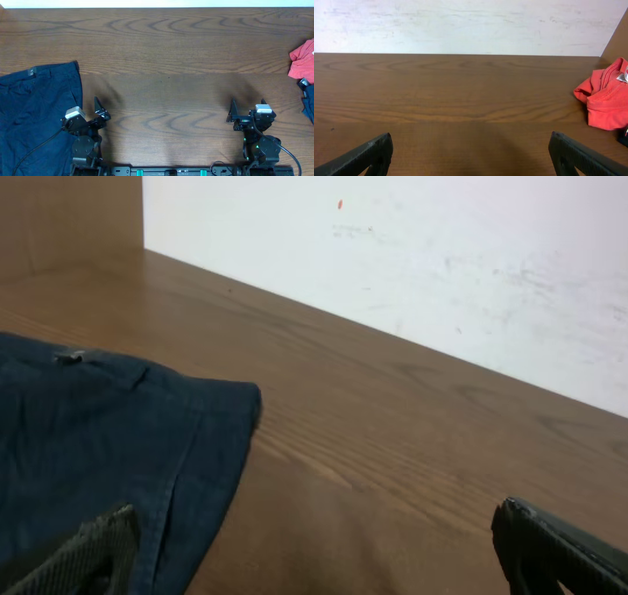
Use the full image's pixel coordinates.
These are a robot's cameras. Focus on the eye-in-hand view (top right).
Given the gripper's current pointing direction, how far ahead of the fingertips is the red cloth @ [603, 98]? approximately 207 millimeters
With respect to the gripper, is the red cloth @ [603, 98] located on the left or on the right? right
